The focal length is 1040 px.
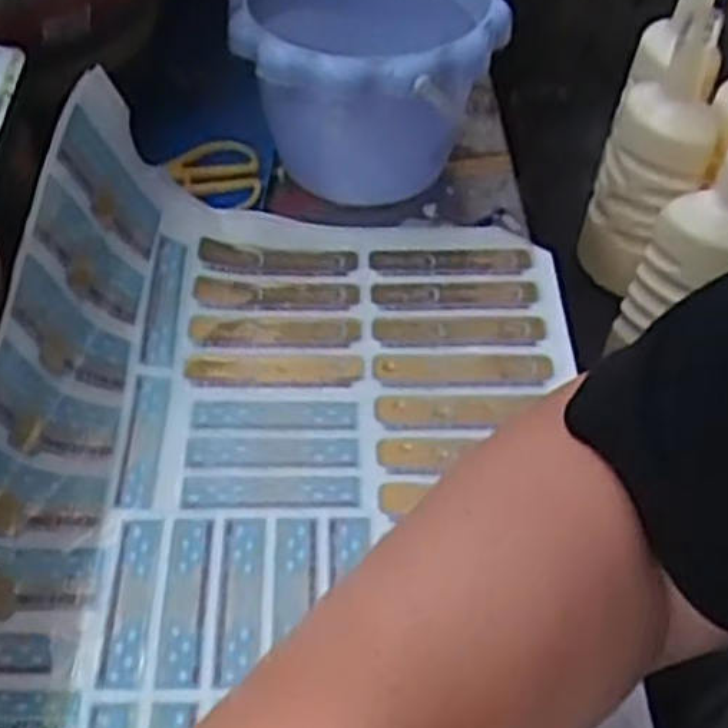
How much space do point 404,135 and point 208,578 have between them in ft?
0.916

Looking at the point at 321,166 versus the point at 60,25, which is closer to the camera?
the point at 60,25

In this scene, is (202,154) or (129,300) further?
(202,154)

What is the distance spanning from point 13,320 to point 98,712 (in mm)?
176

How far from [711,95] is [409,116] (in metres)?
0.446

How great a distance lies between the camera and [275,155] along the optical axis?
0.660 m

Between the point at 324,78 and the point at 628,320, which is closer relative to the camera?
the point at 324,78

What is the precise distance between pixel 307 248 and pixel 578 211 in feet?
1.916

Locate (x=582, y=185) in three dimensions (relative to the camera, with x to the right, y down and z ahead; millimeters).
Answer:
(234, -192, 1134)

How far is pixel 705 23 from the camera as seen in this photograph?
854mm

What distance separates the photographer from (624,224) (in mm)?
960

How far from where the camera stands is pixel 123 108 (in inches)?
21.02

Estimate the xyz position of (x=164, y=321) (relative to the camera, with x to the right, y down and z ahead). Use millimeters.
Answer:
(-109, -23, 562)

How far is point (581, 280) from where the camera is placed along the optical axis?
39.75 inches

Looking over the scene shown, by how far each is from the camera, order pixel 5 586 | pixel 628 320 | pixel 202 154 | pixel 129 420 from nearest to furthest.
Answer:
pixel 5 586 < pixel 129 420 < pixel 202 154 < pixel 628 320

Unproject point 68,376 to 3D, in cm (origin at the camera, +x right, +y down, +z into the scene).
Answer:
(-14.9, 0.6, 51.5)

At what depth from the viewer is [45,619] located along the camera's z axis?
1.435 ft

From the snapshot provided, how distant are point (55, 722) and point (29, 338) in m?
0.175

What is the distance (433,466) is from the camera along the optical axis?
512 mm

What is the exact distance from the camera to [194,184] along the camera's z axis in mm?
639

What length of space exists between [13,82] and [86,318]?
0.393ft

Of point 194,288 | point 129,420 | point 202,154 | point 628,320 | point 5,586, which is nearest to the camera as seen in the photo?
point 5,586

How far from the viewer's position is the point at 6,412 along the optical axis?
0.467 meters
